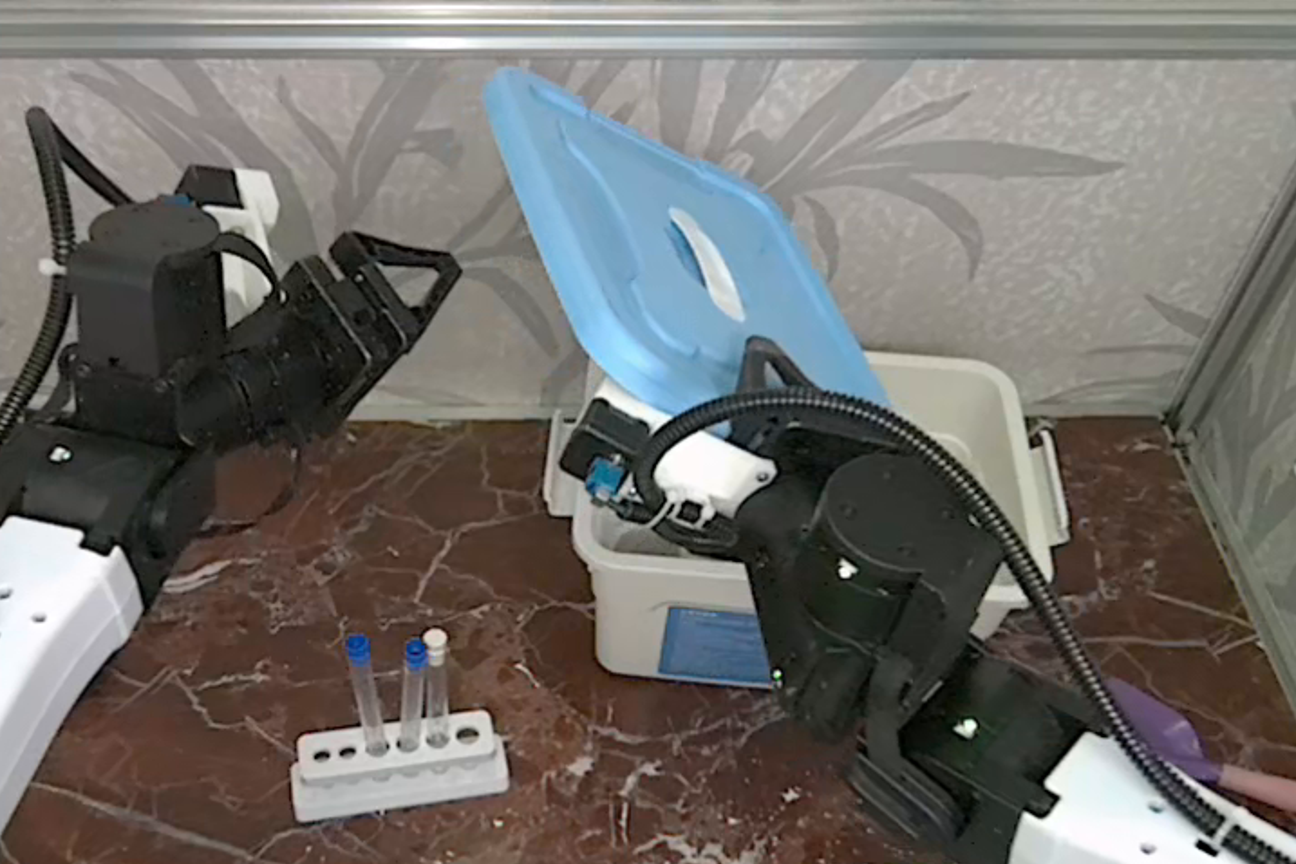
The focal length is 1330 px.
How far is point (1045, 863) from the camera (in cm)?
51.8
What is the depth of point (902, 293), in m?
1.192
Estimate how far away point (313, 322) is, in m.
0.674
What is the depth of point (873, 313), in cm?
122.3
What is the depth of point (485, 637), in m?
1.093
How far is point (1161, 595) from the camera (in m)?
1.119
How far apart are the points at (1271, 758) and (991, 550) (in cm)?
67.6
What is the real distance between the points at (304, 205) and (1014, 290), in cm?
63.6
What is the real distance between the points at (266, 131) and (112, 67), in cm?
12.4
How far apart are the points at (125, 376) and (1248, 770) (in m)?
0.880
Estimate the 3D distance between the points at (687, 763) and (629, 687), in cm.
7.5
